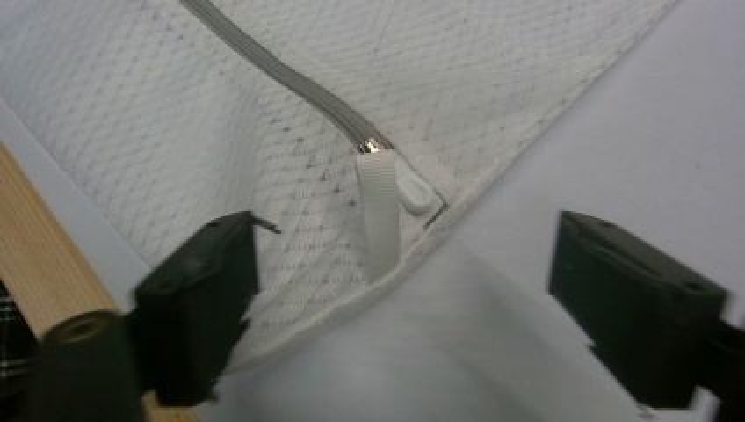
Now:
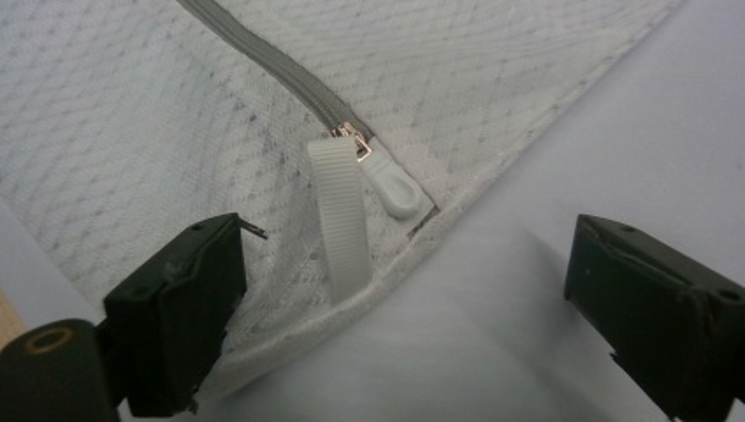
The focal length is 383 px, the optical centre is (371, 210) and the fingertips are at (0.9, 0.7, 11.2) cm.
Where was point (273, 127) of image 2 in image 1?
[307, 144]
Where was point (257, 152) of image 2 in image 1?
[294, 162]
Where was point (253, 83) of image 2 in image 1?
[289, 106]
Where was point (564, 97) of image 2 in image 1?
[548, 113]
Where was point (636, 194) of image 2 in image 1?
[612, 191]
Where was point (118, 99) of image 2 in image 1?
[182, 124]
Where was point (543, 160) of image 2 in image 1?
[532, 164]
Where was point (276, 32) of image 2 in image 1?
[310, 67]
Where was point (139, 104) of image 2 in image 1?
[199, 128]
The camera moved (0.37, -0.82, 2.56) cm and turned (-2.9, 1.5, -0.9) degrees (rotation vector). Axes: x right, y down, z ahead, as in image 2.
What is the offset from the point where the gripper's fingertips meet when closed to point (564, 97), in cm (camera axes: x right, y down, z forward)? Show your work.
In image 1: (548, 113)
Lens distortion: small
Corrected for the turn = (548, 113) rotated by (2.9, -1.5, 0.9) degrees = (540, 96)
Parallax in x = 540 - 564 = -24 px
Pixels from centre = 540 - 371 = 169 px
Depth = (focal length * move right - pixels from centre * move ahead) / parallax = (383 * 0.37 - 169 * 2.56) / (-24) = (141.71 - 432.64) / (-24) = -290.93 / (-24) = 12.1 cm
Right of the camera = (x - centre x) * depth / focal length = (564 - 371) * 12.1 / 383 = 6.1 cm
Down from the camera = (y - centre y) * depth / focal length = (97 - 210) * 12.1 / 383 = -3.6 cm
Offset = (right, down, depth) - fingertips = (6.1, -3.6, 12.1) - (0.9, 0.7, 11.2) = (5.2, -4.3, 0.9) cm
Between the fingers? no
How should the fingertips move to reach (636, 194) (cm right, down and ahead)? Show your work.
In image 1: (612, 191)
Lens distortion: small
Corrected for the turn = (612, 191) rotated by (2.9, -1.5, 0.9) degrees = (599, 176)
Parallax in x = 599 - 636 = -37 px
Pixels from centre = 599 - 371 = 228 px
Depth = (focal length * move right - pixels from centre * move ahead) / parallax = (383 * 0.37 - 228 * 2.56) / (-37) = (141.71 - 583.68) / (-37) = -441.97 / (-37) = 11.9 cm
Right of the camera = (x - centre x) * depth / focal length = (636 - 371) * 11.9 / 383 = 8.2 cm
Down from the camera = (y - centre y) * depth / focal length = (194 - 210) * 11.9 / 383 = -0.5 cm
Offset = (right, down, depth) - fingertips = (8.2, -0.5, 11.9) - (0.9, 0.7, 11.2) = (7.3, -1.2, 0.7) cm
Between the fingers? no
